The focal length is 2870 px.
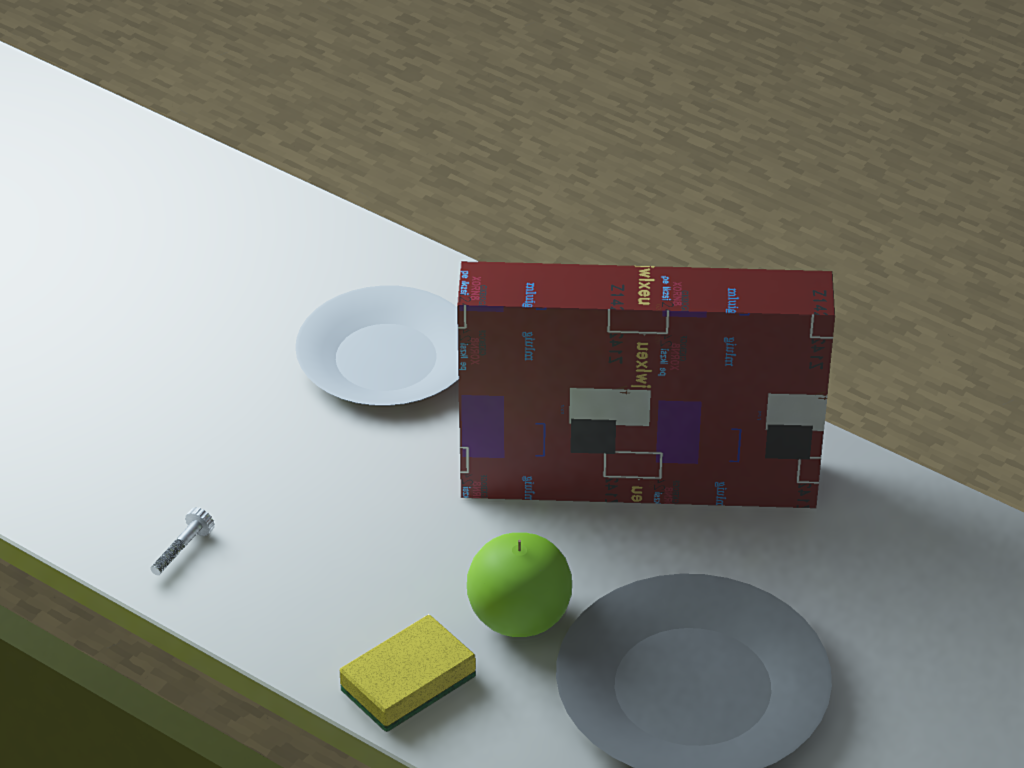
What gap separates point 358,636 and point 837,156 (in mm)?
1887

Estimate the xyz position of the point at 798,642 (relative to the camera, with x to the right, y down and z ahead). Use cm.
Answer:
(22.0, 19.8, 220.2)

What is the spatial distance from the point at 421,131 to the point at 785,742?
1.997 meters

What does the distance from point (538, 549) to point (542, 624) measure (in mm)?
57

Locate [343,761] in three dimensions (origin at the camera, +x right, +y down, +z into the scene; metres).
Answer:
(-0.185, 0.415, 3.155)

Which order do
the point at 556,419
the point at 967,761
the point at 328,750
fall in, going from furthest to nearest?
the point at 328,750, the point at 556,419, the point at 967,761

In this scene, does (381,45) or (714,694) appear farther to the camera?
(381,45)

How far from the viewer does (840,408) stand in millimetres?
3575

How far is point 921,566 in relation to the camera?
2281mm

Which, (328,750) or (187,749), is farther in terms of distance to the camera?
(328,750)

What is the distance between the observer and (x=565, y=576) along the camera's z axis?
219.6cm

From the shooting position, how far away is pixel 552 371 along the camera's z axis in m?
2.240

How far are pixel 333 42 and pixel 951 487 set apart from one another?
199.4 cm

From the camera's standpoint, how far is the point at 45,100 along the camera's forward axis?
8.988ft

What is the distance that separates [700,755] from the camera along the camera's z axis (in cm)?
212.5

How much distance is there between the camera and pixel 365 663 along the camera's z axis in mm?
2172

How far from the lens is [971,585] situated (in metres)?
2.266
